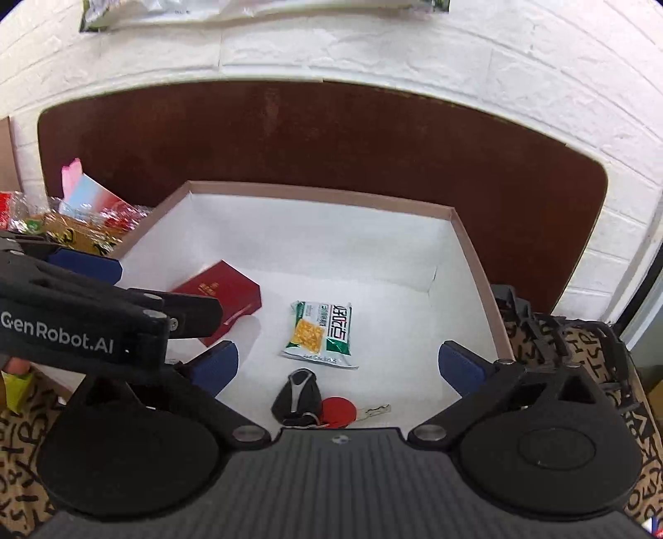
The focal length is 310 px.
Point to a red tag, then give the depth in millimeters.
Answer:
(338, 412), 231 millimeters

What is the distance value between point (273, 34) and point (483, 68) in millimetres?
232

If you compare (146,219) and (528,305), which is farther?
(528,305)

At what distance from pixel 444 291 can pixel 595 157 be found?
0.296 meters

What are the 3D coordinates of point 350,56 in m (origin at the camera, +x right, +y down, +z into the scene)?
(0.011, -0.224, 0.271)

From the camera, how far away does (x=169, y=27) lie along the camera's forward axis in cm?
24.3

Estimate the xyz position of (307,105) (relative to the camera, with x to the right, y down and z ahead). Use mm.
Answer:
(-32, -161, 276)

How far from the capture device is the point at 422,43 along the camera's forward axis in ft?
0.840

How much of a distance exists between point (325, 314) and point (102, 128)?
0.380m

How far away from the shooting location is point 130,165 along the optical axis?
0.317 meters

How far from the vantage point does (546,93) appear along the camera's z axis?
0.866ft

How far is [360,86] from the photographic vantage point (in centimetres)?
26.2

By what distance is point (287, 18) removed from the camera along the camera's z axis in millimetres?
247

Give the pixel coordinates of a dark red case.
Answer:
[218, 292]

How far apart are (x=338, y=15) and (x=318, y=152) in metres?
0.158

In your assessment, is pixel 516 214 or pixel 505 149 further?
pixel 516 214

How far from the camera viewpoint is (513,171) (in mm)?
285

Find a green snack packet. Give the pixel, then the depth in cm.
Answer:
(321, 334), 28.2 cm

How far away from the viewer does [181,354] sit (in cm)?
27.2

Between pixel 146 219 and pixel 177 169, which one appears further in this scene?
pixel 177 169

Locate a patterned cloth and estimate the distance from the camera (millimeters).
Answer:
[580,344], 321 millimeters
